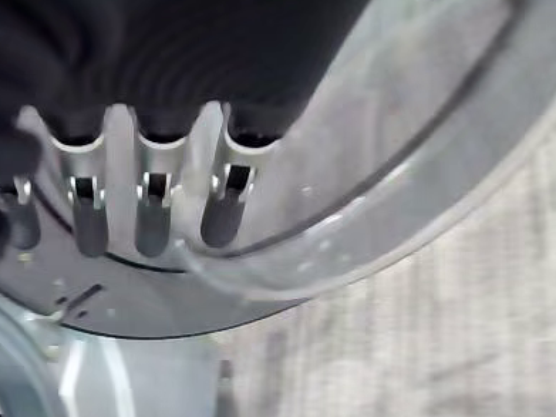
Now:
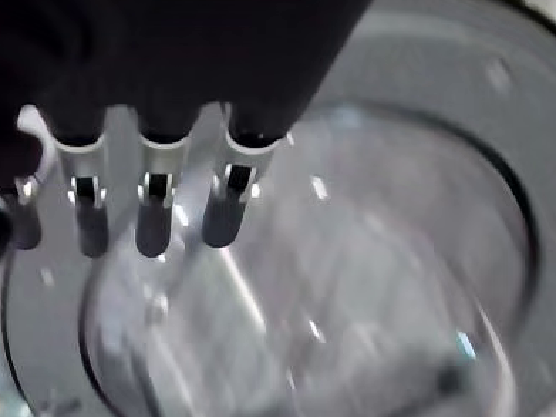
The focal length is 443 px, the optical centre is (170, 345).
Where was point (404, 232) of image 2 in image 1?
moved
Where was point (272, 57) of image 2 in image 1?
on the gripper
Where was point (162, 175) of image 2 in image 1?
on the gripper
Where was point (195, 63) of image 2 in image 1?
on the gripper
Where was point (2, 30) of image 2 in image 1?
on the gripper
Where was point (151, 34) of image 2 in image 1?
on the gripper
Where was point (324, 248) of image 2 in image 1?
moved
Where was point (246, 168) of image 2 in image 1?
on the gripper
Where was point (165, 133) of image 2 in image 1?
on the gripper
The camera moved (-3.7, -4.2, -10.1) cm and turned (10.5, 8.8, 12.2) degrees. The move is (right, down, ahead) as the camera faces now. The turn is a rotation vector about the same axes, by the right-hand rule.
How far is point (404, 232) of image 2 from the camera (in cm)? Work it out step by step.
Same point in image 1: it moved, so can't triangulate
Estimated depth ≈ 5.3 cm
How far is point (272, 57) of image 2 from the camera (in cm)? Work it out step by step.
Same point in image 1: it moves with the camera, so can't triangulate
Estimated depth ≈ 5.4 cm
